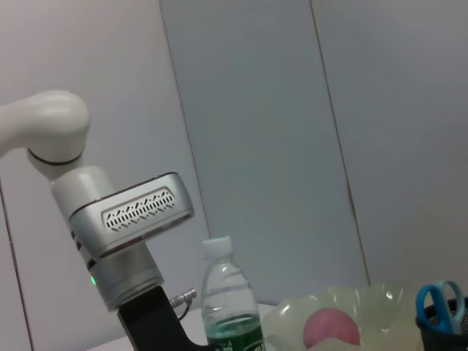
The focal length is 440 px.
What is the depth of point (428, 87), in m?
0.542
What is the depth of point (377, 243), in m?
0.636
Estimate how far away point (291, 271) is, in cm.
78.9
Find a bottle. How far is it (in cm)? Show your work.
Position in the image: (230, 308)
Edges: (201, 300), (252, 292)
Apparent size = √((252 − 201)² + (300 − 292)²) = 52 px
Real size ≈ 5.5 cm
Depth = focal length × real size / apparent size = 440 × 5.5 / 52 = 46.5 cm
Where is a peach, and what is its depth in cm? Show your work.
Position in the image: (330, 326)
Edges: (303, 330), (356, 325)
Apparent size = √((356 − 303)² + (330 − 325)²) = 53 px
Real size ≈ 6.4 cm
Depth = focal length × real size / apparent size = 440 × 6.4 / 53 = 53.1 cm
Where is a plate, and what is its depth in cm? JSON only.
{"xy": [369, 303], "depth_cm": 62.2}
